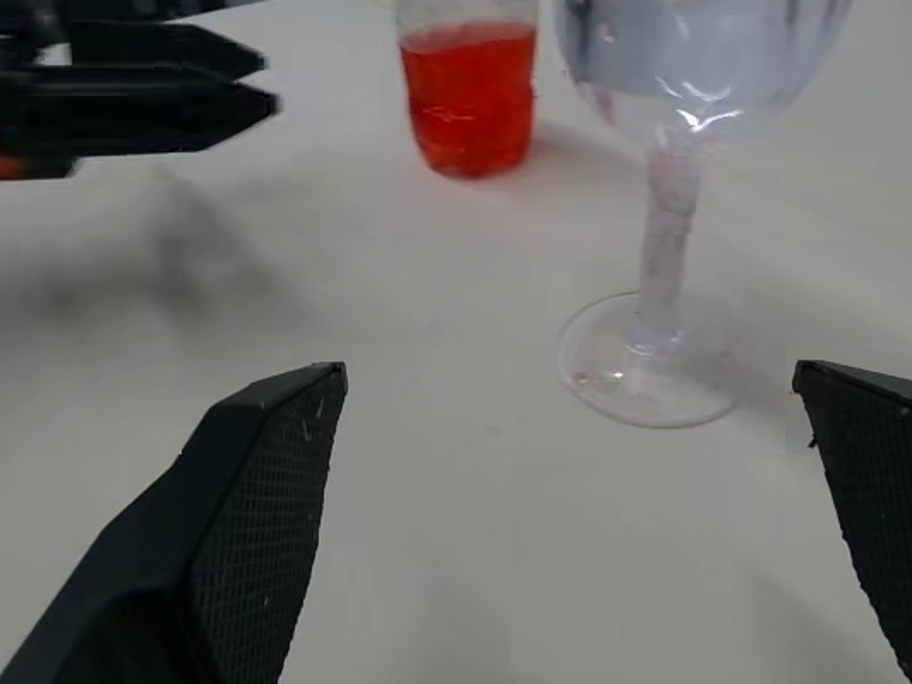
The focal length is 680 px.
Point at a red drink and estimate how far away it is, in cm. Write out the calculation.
Position in the image: (470, 93)
Edges: (468, 24), (468, 177)
Span in pixels = 177 - 24 = 153 px
Physical span ~ 7.2 cm
Depth = focal length * physical span / span in pixels = 680 * 7.2 / 153 = 32.0 cm
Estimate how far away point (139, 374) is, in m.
0.246
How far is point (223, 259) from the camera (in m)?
0.297
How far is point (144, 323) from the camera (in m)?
0.267
